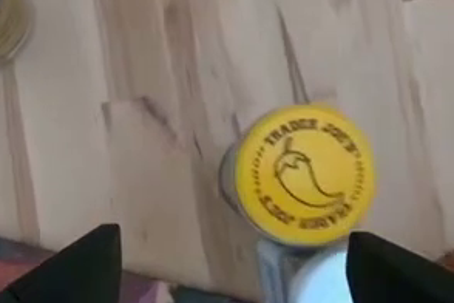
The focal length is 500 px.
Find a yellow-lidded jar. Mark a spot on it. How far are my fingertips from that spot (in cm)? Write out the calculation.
Where the fingertips would meet: pixel (239, 249), depth ≈ 10.9 cm
Yellow-lidded jar: pixel (297, 170), depth ≈ 16.9 cm
Ahead = object depth − fingertip depth = 16.9 − 10.9 = 6.0 cm
Right of the fingertips ≈ 2.5 cm
Down from the fingertips ≈ -1.6 cm
Total distance = √(ahead² + right² + down²) = √(6.0² + 2.5² + (-1.6)²) = 6.7 cm
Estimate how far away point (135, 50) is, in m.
0.28
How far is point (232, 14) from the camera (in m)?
0.28
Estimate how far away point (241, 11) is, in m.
0.28
